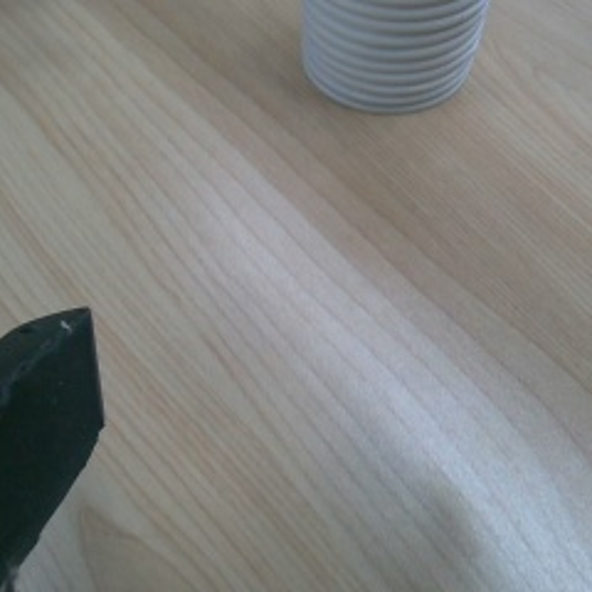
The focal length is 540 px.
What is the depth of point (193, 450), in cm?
15.5
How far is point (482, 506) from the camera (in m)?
0.145
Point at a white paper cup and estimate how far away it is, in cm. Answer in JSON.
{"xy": [388, 48], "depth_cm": 18.7}
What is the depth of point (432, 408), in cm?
15.8
